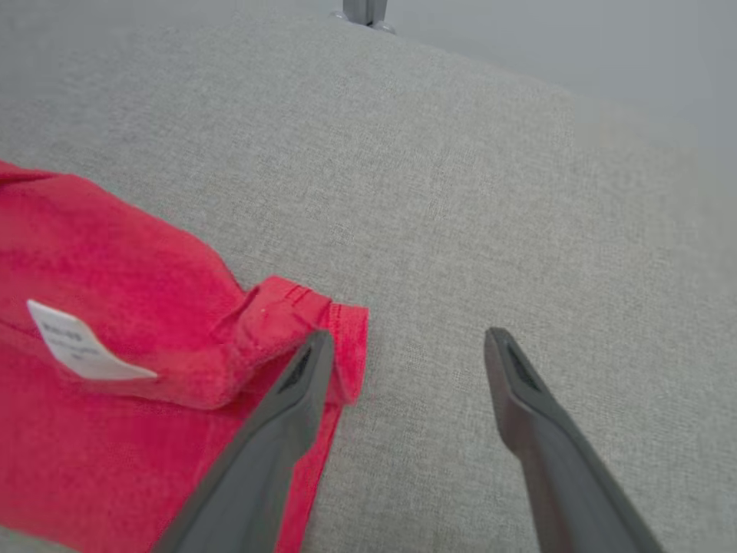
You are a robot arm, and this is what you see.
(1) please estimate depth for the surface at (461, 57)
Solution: 0.348 m, roughly.
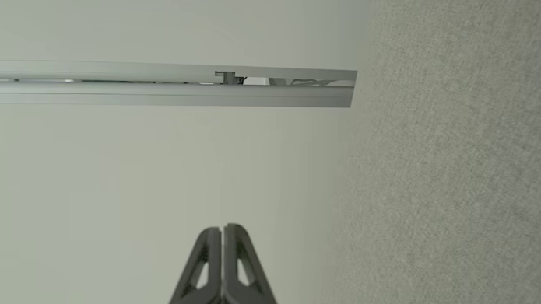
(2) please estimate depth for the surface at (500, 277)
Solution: 0.200 m, roughly.
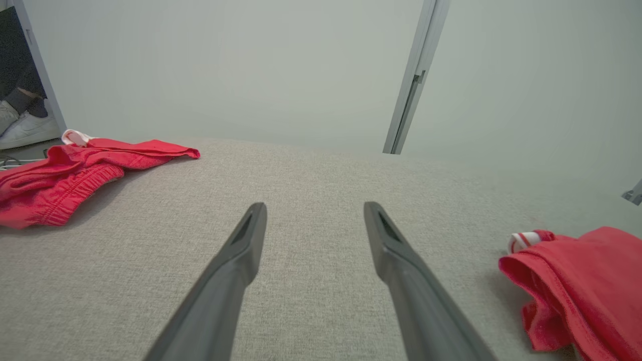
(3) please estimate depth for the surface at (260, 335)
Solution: 0.171 m, roughly.
